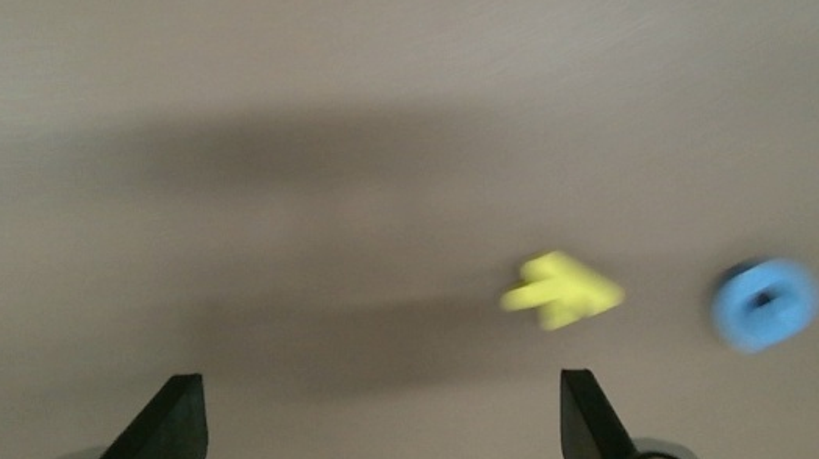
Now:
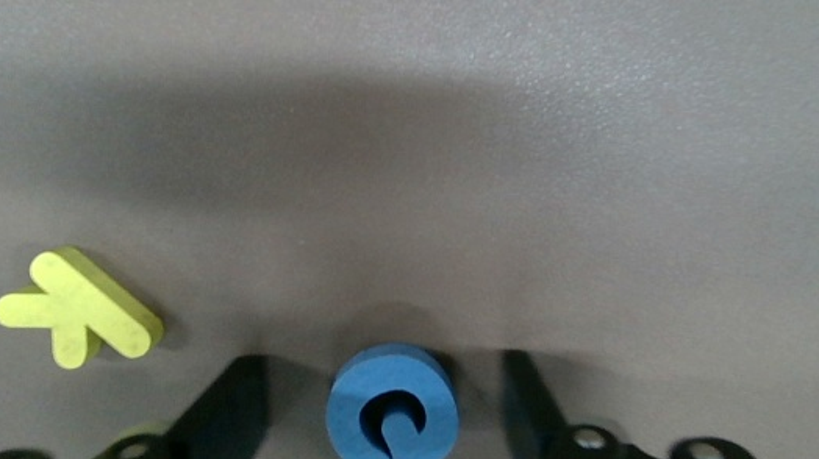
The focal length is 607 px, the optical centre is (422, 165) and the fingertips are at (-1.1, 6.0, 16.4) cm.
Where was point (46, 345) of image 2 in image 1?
[531, 318]
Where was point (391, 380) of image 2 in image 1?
[764, 281]
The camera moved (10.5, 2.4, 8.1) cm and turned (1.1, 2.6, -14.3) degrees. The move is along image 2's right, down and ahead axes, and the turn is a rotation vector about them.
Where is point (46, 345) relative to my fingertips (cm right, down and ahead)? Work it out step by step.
In image 1: (531, 318)
Lens distortion: small
With the camera's turn undone = (531, 318) rotated by (-1.1, -2.6, 14.3) degrees = (461, 348)
Parallax in x = 461 - 46 = 415 px
Pixels from centre = 461 - 422 = 39 px
Depth = (focal length * move right - pixels from centre * move ahead) / parallax = (607 * 10.5 - 39 * 8.1) / 415 = (6373.5 - 315.9) / 415 = 6057.6 / 415 = 14.6 cm
Right of the camera: about -9.2 cm
Down from the camera: about 4.4 cm
Offset = (right, down, depth) - fingertips = (-9.2, 4.4, 14.6) - (-1.1, 6.0, 16.4) = (-8.1, -1.6, -1.8) cm
Between the fingers? no
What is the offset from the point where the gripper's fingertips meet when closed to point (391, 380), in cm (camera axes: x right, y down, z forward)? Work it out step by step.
In image 1: (764, 281)
Lens distortion: small
With the camera's turn undone = (764, 281) rotated by (-1.1, -2.6, 14.3) degrees = (691, 366)
Parallax in x = 691 - 391 = 300 px
Pixels from centre = 691 - 422 = 269 px
Depth = (focal length * move right - pixels from centre * move ahead) / parallax = (607 * 10.5 - 269 * 8.1) / 300 = (6373.5 - 2178.9) / 300 = 4194.6 / 300 = 14.0 cm
Right of the camera = (x - centre x) * depth / focal length = (391 - 422) * 14.0 / 607 = -0.7 cm
Down from the camera = (y - centre y) * depth / focal length = (380 - 165) * 14.0 / 607 = 5.0 cm
Offset = (right, down, depth) - fingertips = (-0.7, 5.0, 14.0) - (-1.1, 6.0, 16.4) = (0.4, -1.0, -2.4) cm
Between the fingers? maybe
